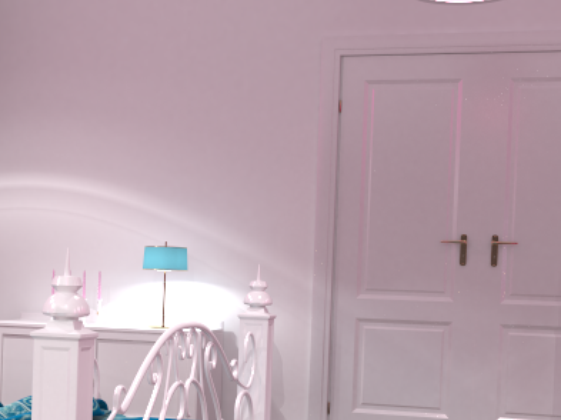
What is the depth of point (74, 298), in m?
6.565
